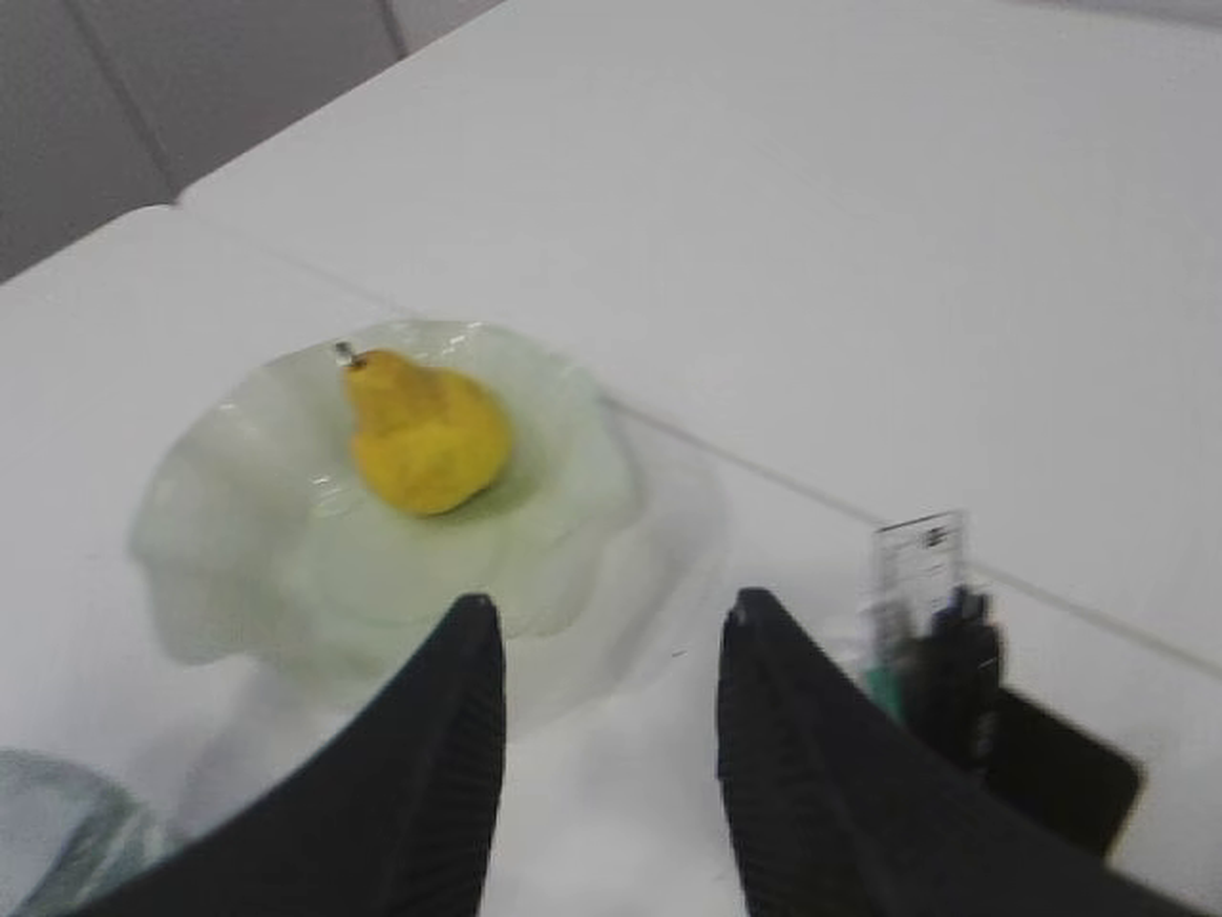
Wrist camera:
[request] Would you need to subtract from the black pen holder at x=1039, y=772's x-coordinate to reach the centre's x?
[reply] Yes
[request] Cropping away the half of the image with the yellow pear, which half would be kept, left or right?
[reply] Right
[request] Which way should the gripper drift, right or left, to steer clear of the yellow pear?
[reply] Right
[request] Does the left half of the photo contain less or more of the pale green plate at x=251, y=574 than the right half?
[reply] More
